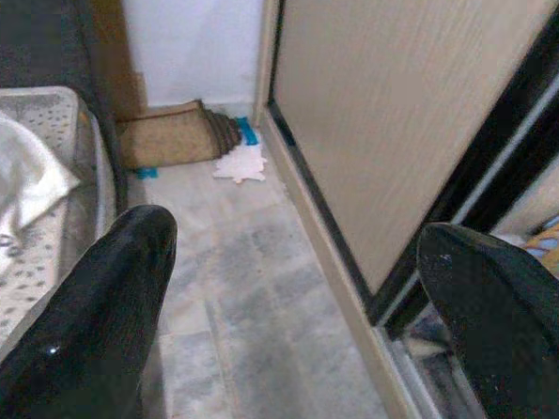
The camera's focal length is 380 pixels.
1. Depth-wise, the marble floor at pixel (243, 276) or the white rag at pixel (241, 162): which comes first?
The marble floor
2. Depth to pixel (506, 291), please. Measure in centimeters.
7 cm
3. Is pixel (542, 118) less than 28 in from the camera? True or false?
True
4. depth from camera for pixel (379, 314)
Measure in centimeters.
80 cm
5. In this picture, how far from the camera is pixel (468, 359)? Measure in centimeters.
8 cm
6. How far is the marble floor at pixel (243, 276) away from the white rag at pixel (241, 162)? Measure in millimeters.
434 mm
